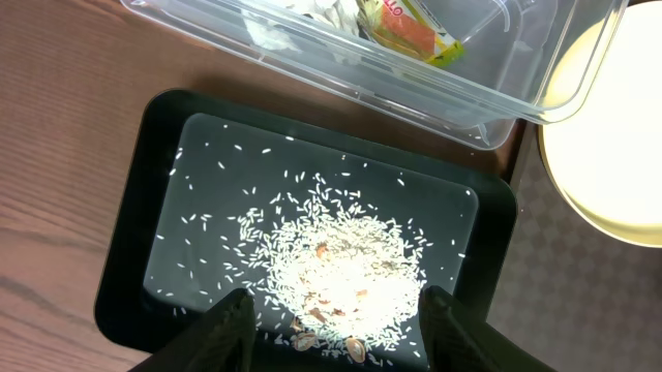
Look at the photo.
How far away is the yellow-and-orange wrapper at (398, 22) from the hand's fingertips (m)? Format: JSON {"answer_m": 0.228}
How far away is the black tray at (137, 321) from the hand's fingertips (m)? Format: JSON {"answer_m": 0.238}
